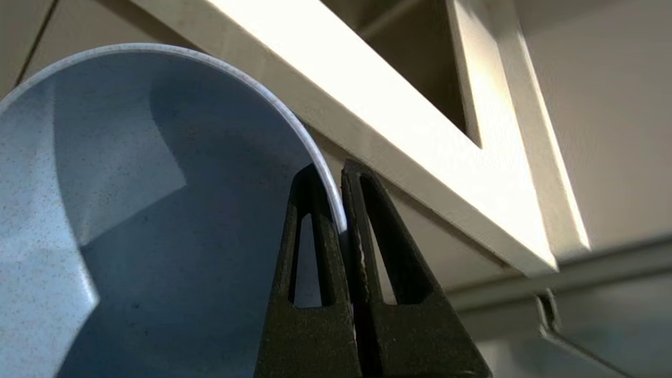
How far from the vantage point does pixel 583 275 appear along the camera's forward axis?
632mm

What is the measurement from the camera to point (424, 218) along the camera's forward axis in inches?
21.55

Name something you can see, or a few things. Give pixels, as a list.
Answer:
- pale blue bowl (111, 240)

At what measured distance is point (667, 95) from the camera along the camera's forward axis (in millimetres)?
611

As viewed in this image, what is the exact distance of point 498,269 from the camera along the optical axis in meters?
0.68

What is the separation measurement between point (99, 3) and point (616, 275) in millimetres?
674

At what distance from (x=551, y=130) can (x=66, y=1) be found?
2.190 ft

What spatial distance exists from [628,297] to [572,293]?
6.4 centimetres

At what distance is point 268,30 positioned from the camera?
32.0 centimetres

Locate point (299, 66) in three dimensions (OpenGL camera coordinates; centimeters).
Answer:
(-3.1, 9.4, -33.4)

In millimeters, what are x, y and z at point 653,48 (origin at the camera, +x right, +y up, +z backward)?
(445, 198, -655)

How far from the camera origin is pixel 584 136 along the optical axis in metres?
0.67

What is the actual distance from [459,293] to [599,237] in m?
0.24

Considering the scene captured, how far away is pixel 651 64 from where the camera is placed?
64.6 centimetres

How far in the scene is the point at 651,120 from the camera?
61.3 centimetres

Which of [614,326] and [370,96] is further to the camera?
[614,326]

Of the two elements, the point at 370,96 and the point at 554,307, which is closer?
the point at 370,96

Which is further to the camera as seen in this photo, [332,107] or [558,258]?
[558,258]
